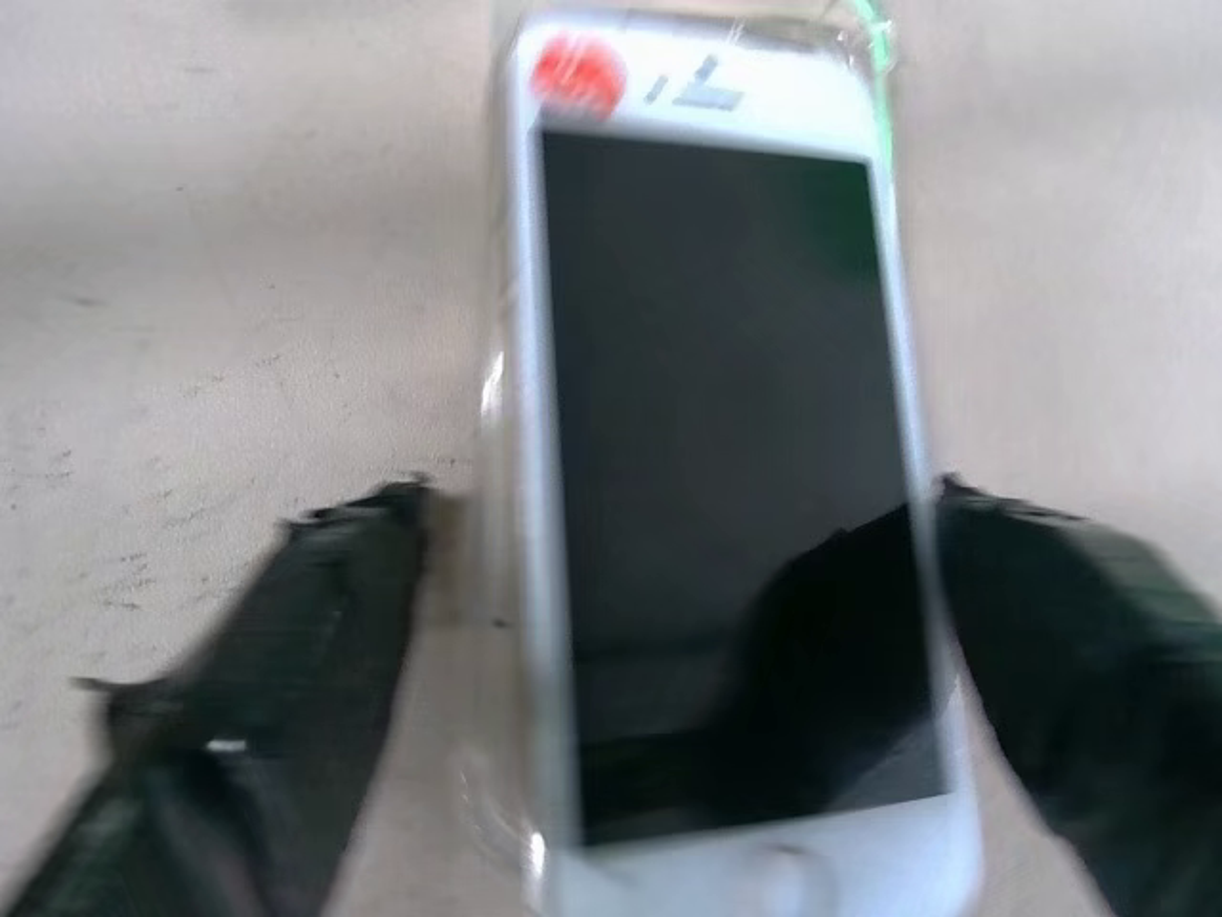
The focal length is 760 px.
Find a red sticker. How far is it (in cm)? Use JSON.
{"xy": [579, 71], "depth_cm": 10.1}
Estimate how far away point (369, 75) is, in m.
0.110
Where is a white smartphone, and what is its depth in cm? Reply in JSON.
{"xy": [715, 392], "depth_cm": 9.7}
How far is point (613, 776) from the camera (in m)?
0.084
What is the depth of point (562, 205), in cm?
9.7
